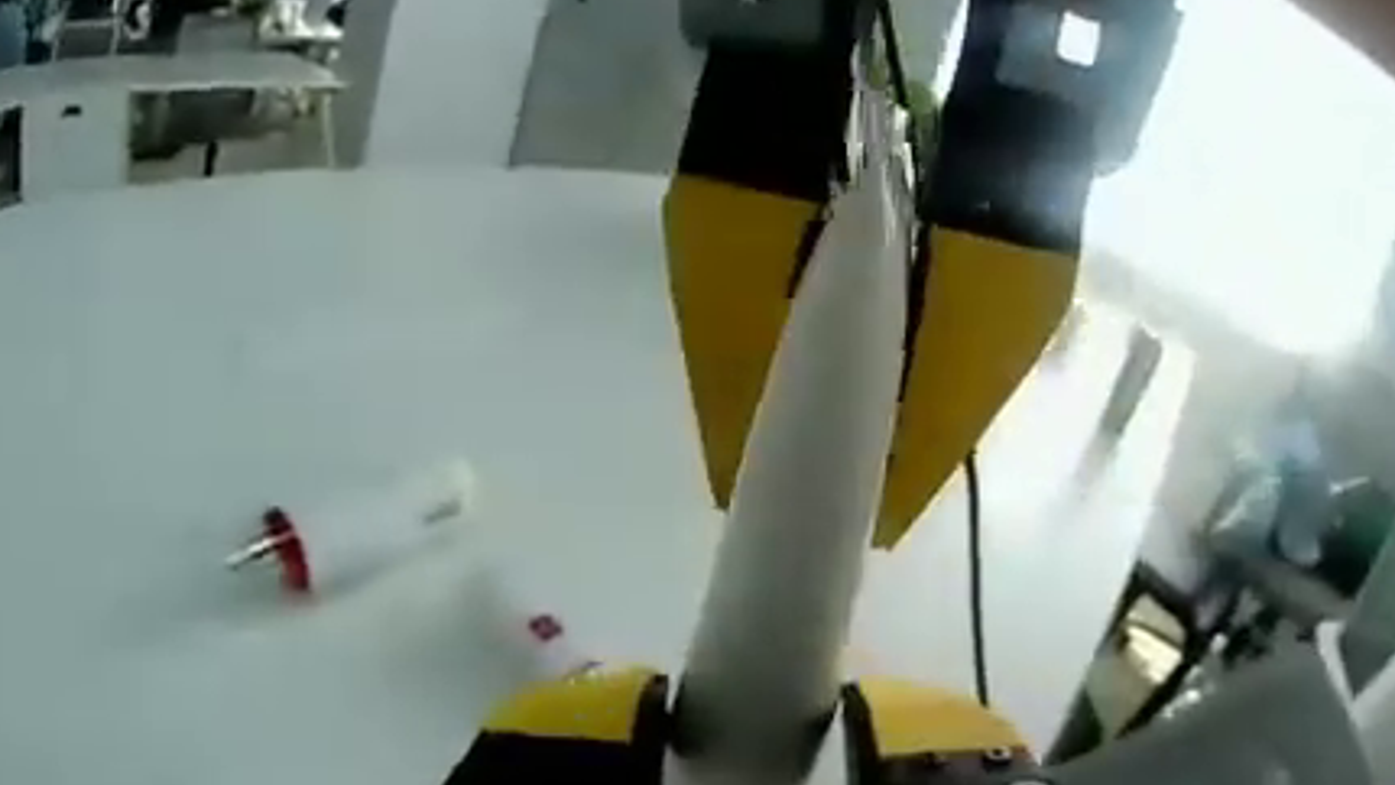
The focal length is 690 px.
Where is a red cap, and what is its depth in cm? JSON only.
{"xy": [287, 549], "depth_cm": 27.4}
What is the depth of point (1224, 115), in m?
1.731
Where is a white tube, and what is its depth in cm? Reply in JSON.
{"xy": [789, 494], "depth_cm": 8.5}
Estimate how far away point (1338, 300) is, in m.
1.585
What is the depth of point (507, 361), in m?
0.556
